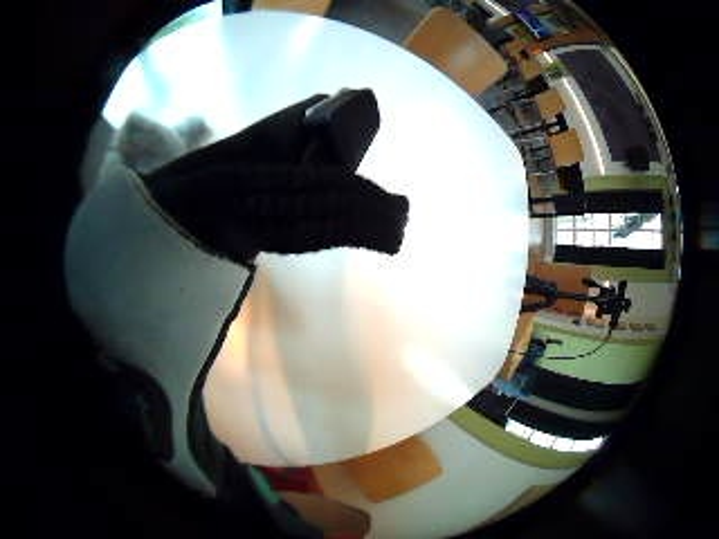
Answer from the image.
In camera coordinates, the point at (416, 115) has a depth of 16.5 centimetres.
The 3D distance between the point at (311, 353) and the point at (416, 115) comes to 29.3 centimetres.
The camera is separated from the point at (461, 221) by 21.2 centimetres.
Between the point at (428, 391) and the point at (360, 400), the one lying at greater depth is the point at (428, 391).
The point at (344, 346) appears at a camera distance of 15.7 centimetres.
